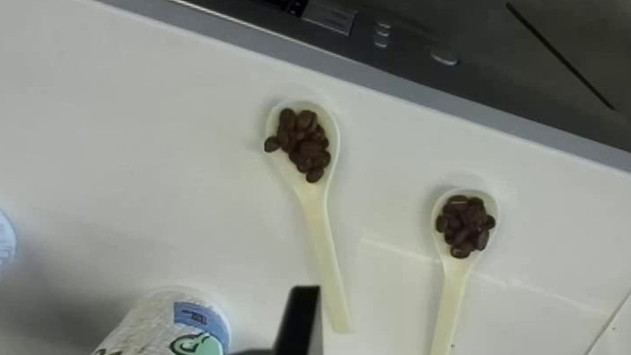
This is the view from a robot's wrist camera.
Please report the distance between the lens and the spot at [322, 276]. About 14.4 in.
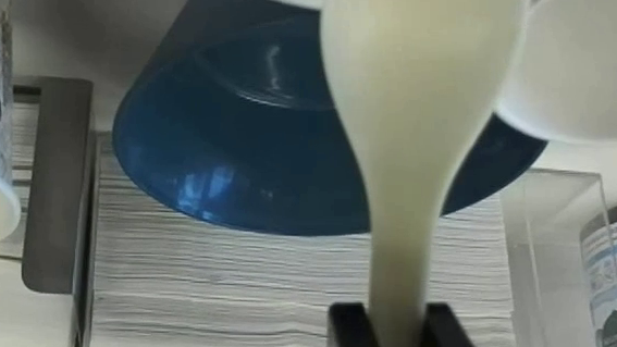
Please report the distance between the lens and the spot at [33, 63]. About 14.7 in.
